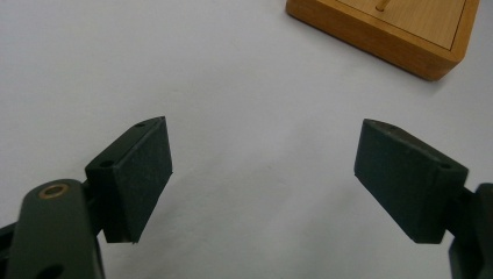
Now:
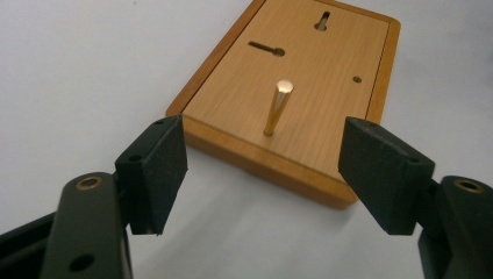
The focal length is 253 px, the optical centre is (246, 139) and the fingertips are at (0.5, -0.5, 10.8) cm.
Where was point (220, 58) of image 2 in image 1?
out of view
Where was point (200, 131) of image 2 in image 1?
[325, 0]
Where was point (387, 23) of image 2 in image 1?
out of view
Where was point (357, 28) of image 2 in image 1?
out of view
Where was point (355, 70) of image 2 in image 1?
out of view
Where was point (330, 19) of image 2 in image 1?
out of view
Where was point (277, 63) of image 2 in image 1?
out of view
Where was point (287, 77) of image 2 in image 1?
out of view
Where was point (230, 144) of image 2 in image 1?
[350, 12]
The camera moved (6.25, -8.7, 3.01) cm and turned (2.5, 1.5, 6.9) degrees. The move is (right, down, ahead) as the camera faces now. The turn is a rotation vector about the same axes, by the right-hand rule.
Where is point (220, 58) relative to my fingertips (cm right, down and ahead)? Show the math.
Same point in image 1: out of view, so can't triangulate
Depth by eye ≈ 17.6 cm
Right of the camera = (x − centre x) × depth / focal length = (220 − 246) × 17.6 / 253 = -1.8 cm
Down from the camera = (y − centre y) × depth / focal length = (58 − 139) × 17.6 / 253 = -5.6 cm
Offset = (right, down, depth) − fingertips = (-1.8, -5.6, 17.6) − (0.5, -0.5, 10.8) = (-2.3, -5.1, 6.8) cm
Between the fingers? no
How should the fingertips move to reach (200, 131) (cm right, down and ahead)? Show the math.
Same point in image 1: (325, 0)
Lens distortion: small
Corrected for the turn = (325, 0) rotated by (-2.5, -1.5, -6.9) degrees = (300, 7)
Shift in y = 7 − 131 = -124 px
Pixels from centre = 7 − 139 = -132 px
Depth = (focal length × move down − pixels from centre × move ahead) / shift = (253 × (-8.7) − (-132) × 3.01) / (-124) = (-2201.1 − (-397.32)) / (-124) = -1803.78 / (-124) = 14.5 cm
Right of the camera = (x − centre x) × depth / focal length = (200 − 246) × 14.5 / 253 = -2.6 cm
Down from the camera = (y − centre y) × depth / focal length = (131 − 139) × 14.5 / 253 = -0.5 cm
Offset = (right, down, depth) − fingertips = (-2.6, -0.5, 14.5) − (0.5, -0.5, 10.8) = (-3.1, 0.0, 3.7) cm
Between the fingers? no
